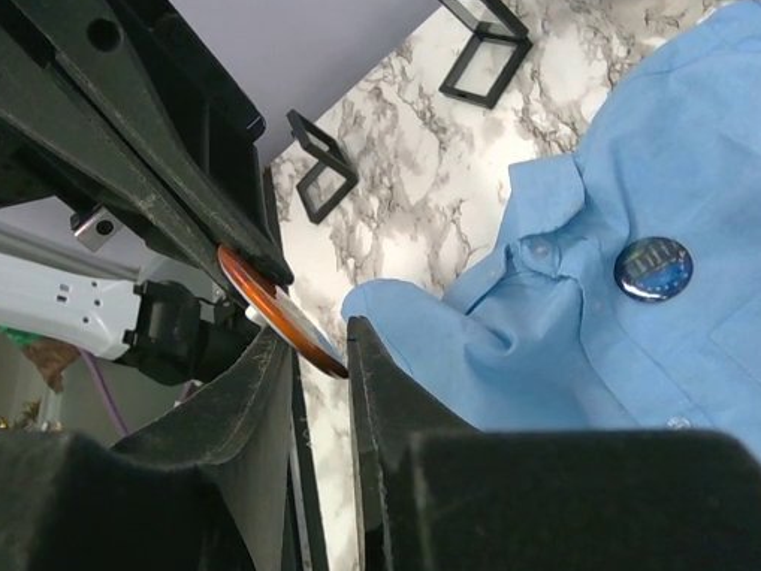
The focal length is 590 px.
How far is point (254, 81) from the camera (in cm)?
70.6
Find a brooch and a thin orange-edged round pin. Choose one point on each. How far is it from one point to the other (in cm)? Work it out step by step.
Brooch: pixel (652, 269), depth: about 35.8 cm
Thin orange-edged round pin: pixel (290, 323), depth: about 13.0 cm
Gap across the image: about 20.0 cm
Depth gap = 35.8 - 13.0 = 22.8 cm
Total distance = sqrt(gap across the image^2 + depth gap^2) = sqrt(20.0^2 + 22.8^2) = 30.3 cm
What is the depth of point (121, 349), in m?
0.53
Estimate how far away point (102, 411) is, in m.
0.83
